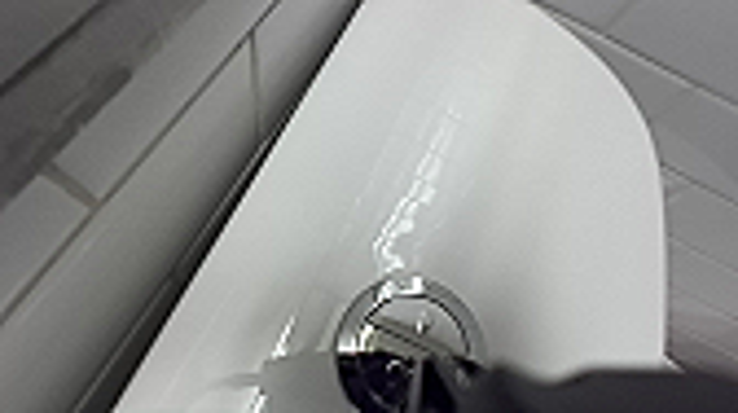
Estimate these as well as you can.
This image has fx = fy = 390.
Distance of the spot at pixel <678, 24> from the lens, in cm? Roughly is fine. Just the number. 27
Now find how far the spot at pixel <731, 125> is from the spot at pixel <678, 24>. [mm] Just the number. 96
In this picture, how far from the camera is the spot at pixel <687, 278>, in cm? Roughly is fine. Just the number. 45
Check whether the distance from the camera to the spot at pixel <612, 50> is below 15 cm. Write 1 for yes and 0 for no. 0
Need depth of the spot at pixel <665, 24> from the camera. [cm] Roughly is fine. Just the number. 27
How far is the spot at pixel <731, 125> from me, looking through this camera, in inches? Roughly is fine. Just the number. 12
